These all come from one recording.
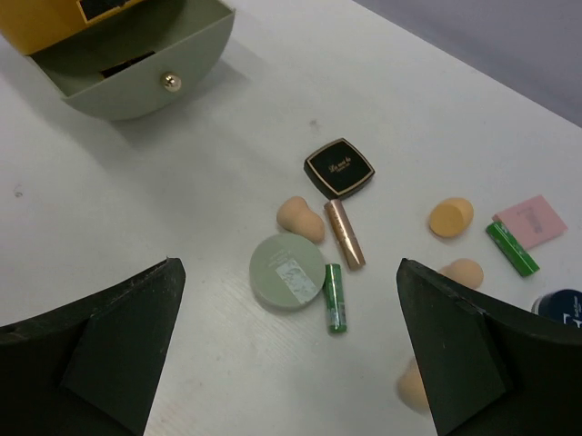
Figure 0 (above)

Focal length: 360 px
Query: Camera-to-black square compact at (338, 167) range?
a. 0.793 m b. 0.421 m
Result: b
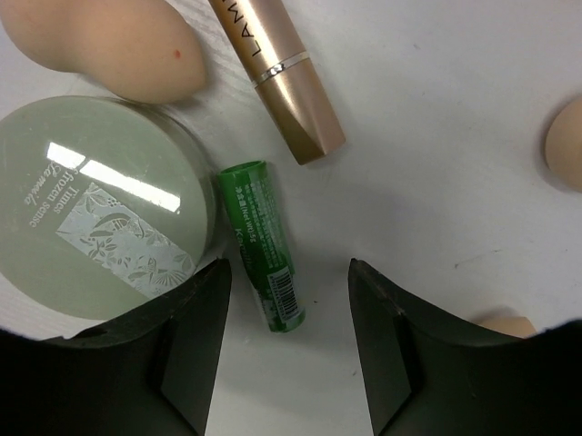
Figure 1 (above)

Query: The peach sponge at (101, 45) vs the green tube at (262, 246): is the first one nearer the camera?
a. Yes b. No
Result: a
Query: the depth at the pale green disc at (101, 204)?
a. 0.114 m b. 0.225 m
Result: a
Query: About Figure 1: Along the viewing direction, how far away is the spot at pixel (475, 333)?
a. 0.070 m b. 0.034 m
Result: a
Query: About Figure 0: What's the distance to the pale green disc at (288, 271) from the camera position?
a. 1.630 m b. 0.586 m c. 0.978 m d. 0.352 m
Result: d
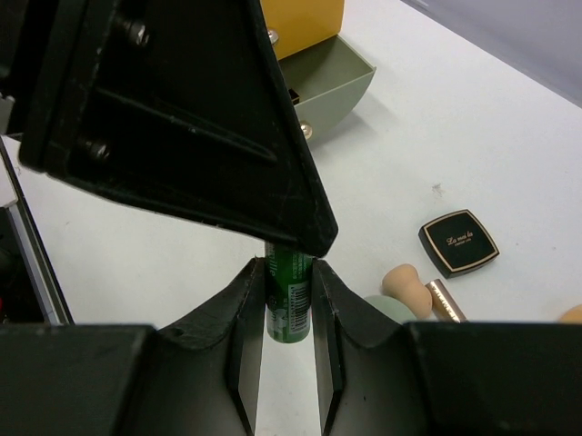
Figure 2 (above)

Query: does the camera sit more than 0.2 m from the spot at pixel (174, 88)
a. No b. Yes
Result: a
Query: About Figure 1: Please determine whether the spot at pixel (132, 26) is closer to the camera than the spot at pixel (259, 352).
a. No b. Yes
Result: b
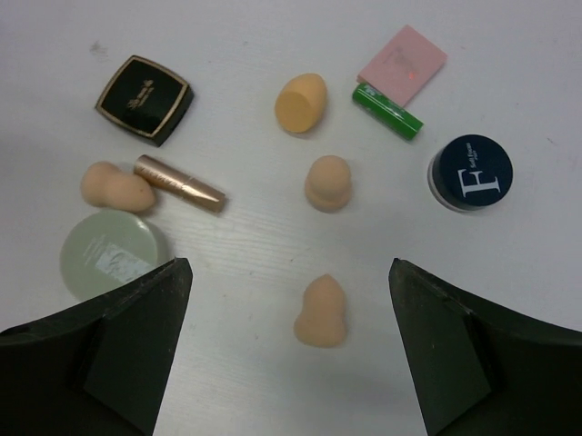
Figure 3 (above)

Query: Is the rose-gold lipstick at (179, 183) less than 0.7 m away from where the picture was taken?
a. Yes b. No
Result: a
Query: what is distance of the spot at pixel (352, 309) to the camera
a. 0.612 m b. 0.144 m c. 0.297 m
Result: c
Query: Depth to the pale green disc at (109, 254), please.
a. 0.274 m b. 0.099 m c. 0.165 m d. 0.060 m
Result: a
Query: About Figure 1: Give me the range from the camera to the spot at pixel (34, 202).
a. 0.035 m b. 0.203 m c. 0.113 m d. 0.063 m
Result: c
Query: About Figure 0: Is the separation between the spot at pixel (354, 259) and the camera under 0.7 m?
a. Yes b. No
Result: a
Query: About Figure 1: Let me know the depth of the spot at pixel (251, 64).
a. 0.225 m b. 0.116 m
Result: b
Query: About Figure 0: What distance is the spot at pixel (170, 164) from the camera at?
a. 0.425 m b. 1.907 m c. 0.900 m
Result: a
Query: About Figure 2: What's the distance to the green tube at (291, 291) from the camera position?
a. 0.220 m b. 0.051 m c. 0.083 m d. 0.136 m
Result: d
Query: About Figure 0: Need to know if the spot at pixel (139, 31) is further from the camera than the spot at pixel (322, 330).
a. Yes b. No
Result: a
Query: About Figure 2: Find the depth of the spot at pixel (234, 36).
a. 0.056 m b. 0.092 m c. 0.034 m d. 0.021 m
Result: b
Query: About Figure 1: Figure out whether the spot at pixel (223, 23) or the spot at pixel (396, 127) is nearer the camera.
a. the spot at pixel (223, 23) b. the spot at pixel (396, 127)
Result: a
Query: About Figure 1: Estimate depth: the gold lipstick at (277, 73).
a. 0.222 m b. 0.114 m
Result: b
